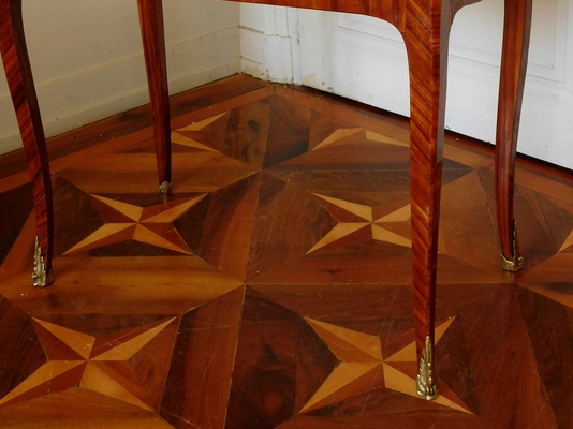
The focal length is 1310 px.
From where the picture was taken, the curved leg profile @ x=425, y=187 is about 1.91 meters away.
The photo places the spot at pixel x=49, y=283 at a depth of 2.39 meters.
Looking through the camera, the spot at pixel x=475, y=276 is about 2.30 meters away.
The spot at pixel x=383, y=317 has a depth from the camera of 2.21 meters.
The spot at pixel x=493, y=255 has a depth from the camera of 2.37 meters.
